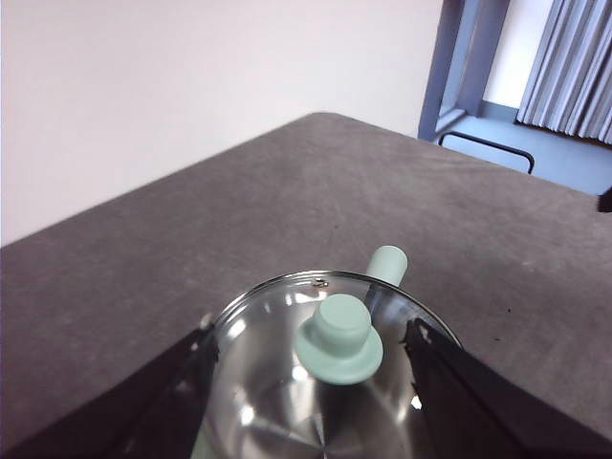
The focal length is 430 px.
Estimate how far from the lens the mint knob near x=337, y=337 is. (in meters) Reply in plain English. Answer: The camera is separated from the mint knob near x=337, y=337 by 0.224 m.
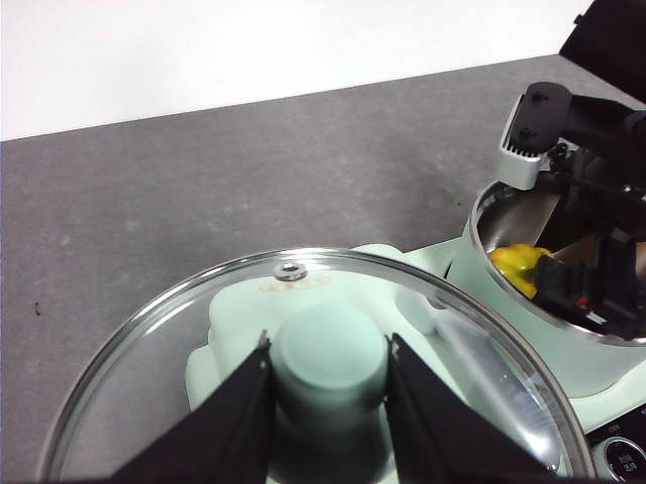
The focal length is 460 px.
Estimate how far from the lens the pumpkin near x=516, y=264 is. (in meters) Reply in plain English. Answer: The camera is separated from the pumpkin near x=516, y=264 by 0.346 m.
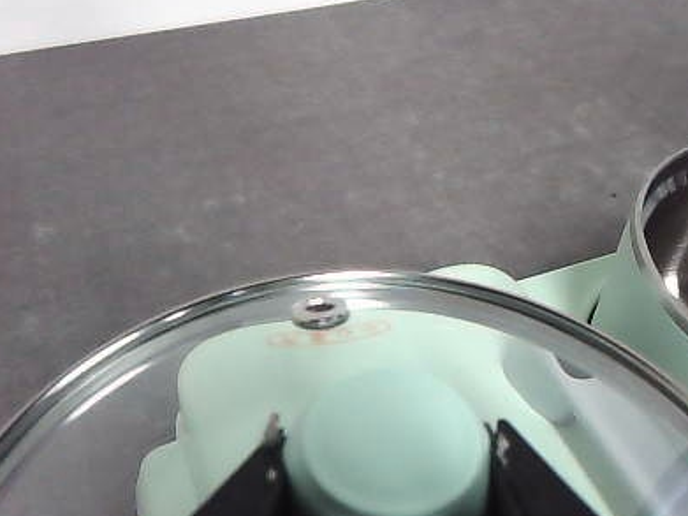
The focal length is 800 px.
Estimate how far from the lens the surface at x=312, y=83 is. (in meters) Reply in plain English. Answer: The camera is separated from the surface at x=312, y=83 by 0.624 m.
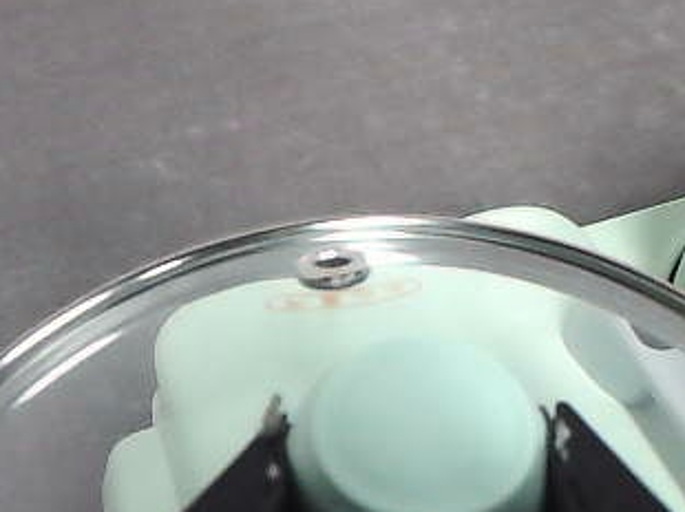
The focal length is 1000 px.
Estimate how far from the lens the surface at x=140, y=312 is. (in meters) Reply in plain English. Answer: The camera is separated from the surface at x=140, y=312 by 0.182 m.
